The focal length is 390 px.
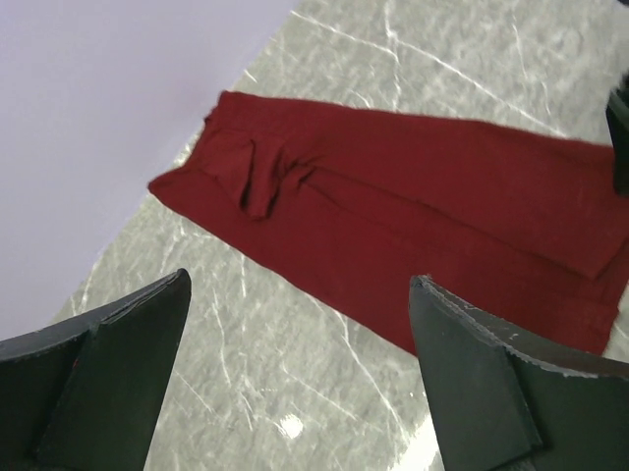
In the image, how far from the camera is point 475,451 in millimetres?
88

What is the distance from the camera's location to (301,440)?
0.356 m

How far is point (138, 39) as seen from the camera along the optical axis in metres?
0.589

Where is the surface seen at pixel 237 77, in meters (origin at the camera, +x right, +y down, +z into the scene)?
(-0.142, -0.302, 0.717)

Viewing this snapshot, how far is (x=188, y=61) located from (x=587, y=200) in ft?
2.016

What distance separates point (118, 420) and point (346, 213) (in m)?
0.362

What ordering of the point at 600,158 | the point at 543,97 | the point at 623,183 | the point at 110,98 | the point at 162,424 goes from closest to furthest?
the point at 623,183, the point at 600,158, the point at 543,97, the point at 162,424, the point at 110,98

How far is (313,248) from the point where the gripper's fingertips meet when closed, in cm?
29.3

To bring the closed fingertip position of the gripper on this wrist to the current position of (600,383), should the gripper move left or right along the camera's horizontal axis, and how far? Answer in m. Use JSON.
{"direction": "right", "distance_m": 0.044}

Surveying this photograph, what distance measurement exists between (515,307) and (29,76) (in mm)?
655

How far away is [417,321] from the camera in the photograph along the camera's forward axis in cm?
13.8

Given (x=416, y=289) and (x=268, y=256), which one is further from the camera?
(x=268, y=256)

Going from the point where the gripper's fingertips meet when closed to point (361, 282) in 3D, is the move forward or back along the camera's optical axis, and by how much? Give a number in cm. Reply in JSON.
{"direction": "forward", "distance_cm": 24.4}

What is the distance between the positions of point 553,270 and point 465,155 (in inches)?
5.80

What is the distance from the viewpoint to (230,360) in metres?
0.435

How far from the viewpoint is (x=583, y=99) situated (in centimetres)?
37.2

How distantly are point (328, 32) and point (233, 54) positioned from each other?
18.1 centimetres

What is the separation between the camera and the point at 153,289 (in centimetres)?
12.2

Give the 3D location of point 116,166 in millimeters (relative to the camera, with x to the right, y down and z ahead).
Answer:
(-329, -120, 639)

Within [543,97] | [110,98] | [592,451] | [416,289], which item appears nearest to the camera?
[592,451]

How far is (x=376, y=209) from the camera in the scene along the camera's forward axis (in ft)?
1.391

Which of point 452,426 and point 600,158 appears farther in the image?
point 600,158

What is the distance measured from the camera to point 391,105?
0.491 meters

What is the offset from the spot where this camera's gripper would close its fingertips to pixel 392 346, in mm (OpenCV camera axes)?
(79, 83, 205)

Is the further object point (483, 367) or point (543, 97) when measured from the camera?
point (543, 97)

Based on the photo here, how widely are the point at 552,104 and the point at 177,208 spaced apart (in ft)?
1.690

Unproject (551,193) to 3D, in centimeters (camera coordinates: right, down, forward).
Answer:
(21.4, -4.0, 34.2)
